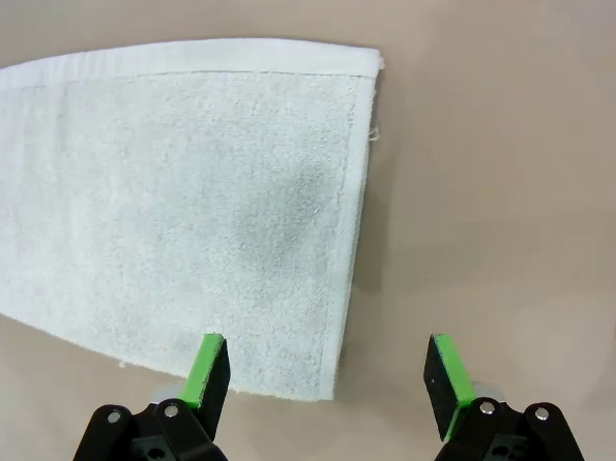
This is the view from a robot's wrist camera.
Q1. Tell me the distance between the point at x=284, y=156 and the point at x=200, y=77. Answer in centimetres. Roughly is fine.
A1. 6 cm

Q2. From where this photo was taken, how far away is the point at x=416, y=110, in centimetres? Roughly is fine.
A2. 16 cm

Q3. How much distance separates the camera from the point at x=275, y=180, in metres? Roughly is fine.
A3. 0.17 m

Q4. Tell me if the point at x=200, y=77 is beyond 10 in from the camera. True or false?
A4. false

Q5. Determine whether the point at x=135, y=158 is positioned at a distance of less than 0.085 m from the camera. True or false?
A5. false

